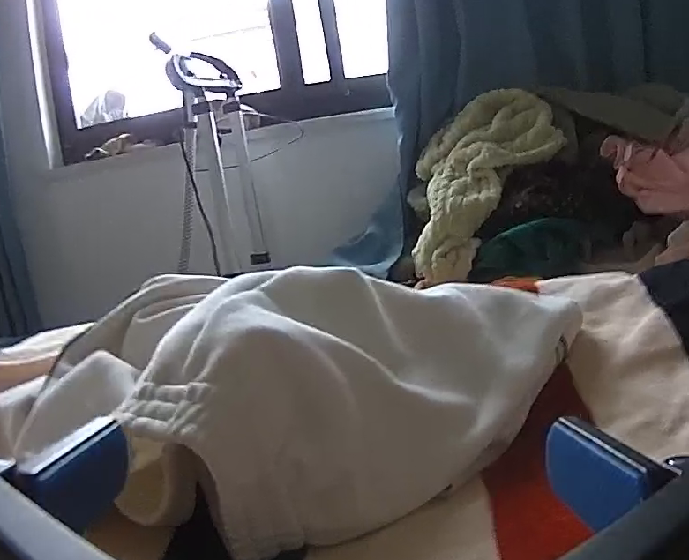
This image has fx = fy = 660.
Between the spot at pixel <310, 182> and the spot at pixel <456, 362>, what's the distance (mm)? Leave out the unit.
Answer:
1412
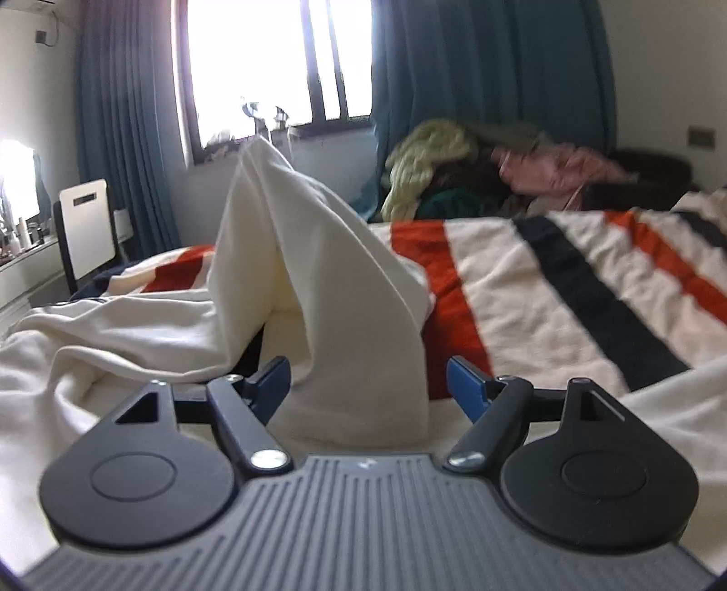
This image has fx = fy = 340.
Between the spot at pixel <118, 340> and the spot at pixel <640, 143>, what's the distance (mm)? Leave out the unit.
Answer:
2117
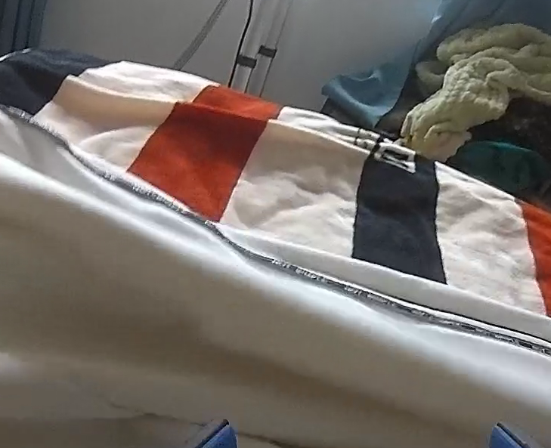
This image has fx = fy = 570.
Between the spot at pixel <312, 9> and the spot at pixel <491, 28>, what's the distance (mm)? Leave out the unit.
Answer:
534
